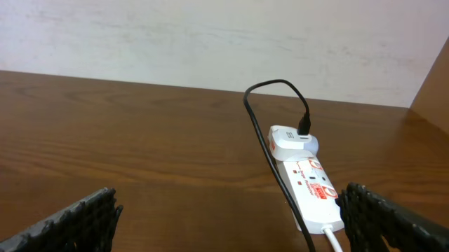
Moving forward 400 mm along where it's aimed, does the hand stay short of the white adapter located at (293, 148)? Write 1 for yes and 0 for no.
0
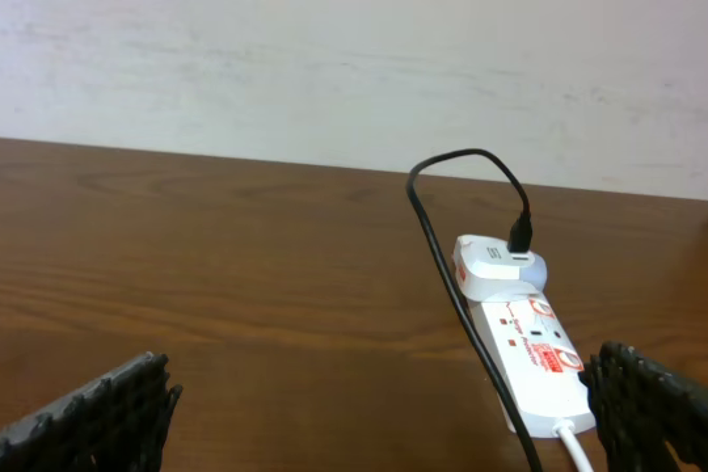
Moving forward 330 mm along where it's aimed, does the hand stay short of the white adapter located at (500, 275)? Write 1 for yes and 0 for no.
0
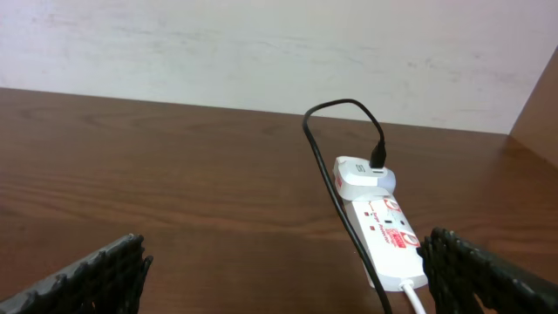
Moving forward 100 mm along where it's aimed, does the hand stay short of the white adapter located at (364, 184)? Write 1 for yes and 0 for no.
1
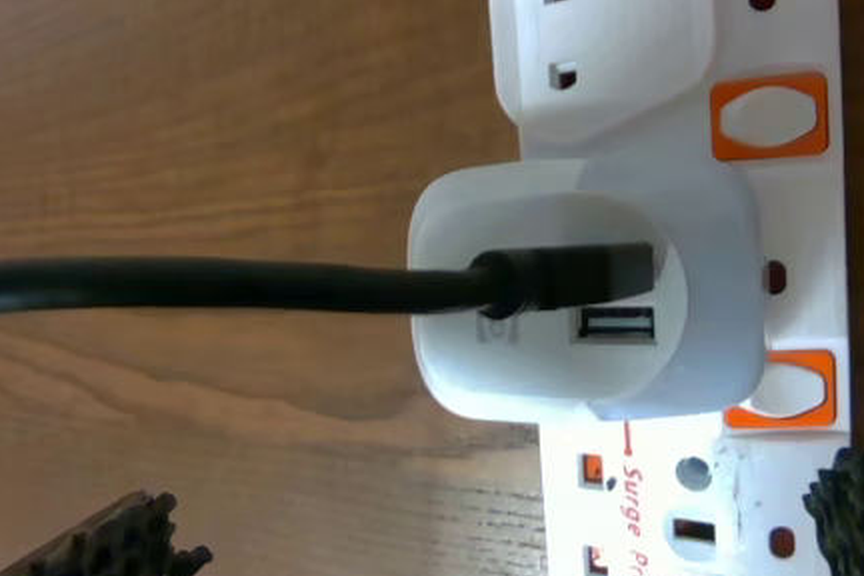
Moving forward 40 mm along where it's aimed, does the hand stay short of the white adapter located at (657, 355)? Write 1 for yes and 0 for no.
0
